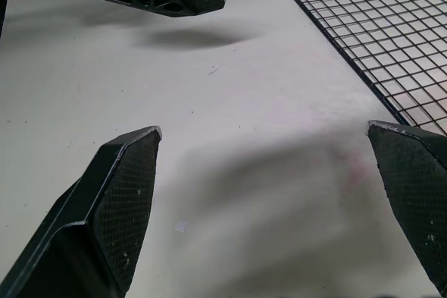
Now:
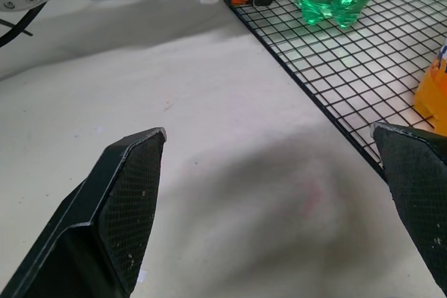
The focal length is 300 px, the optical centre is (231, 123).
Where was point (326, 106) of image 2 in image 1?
[374, 83]
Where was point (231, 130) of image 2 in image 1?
[275, 97]
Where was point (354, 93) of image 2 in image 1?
[405, 73]
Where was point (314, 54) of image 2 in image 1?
[363, 32]
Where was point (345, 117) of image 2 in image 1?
[393, 96]
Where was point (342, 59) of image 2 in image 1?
[393, 39]
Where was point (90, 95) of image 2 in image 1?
[137, 54]
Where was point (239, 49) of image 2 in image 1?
[286, 21]
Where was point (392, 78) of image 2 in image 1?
out of view
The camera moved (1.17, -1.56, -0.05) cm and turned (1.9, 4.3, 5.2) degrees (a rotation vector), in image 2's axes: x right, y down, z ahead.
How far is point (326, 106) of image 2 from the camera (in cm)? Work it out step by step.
In image 1: (374, 83)
Lens distortion: small
Without the rotation = (374, 83) rotated by (-1.9, -4.3, -5.2) degrees = (343, 83)
Parallax in y = 83 − 106 = -23 px
Pixels from centre = 83 − 123 = -40 px
Depth = (focal length × move down − pixels from centre × move ahead) ÷ parallax = (300 × (-1.56) − (-40) × (-0.05)) ÷ (-23) = (-468 − 2) ÷ (-23) = -470 ÷ (-23) = 20.4 cm
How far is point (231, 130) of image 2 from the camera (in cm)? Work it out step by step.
In image 1: (275, 97)
Lens distortion: small
Without the rotation = (275, 97) rotated by (-1.9, -4.3, -5.2) degrees = (250, 104)
Parallax in y = 104 − 130 = -26 px
Pixels from centre = 104 − 123 = -19 px
Depth = (focal length × move down − pixels from centre × move ahead) ÷ parallax = (300 × (-1.56) − (-19) × (-0.05)) ÷ (-26) = (-468 − 0.95) ÷ (-26) = -468.95 ÷ (-26) = 18.0 cm
